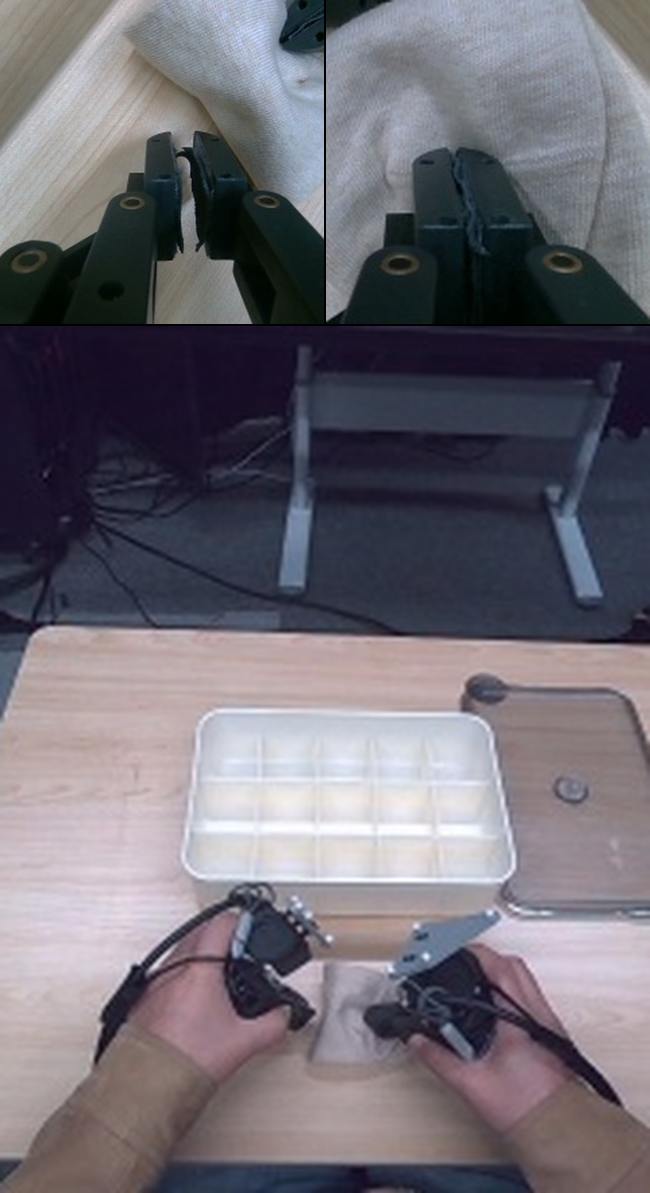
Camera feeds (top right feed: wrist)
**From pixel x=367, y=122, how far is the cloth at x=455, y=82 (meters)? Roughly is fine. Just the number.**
0.02

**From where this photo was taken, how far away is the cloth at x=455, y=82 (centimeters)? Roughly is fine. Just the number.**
9

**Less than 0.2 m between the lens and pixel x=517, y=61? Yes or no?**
yes

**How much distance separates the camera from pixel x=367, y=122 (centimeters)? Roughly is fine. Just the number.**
10

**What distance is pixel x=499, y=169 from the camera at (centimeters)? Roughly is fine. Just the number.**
8

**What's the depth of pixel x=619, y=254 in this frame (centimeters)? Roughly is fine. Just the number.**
11

